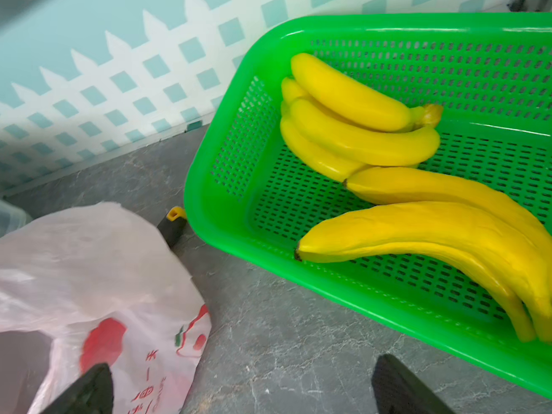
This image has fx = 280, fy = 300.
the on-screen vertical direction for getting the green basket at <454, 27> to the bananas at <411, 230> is down
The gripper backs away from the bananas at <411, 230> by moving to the left.
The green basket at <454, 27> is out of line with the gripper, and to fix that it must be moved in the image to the left.
